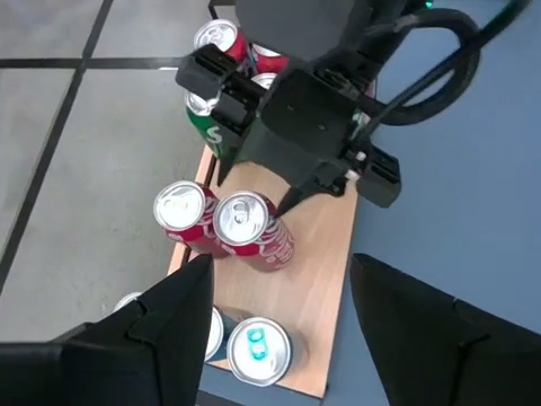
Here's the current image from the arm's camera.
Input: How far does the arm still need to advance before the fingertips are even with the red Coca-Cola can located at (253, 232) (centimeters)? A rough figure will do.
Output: 21 centimeters
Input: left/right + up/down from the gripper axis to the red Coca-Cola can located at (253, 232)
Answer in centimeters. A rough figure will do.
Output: left by 1 centimeter, then down by 8 centimeters
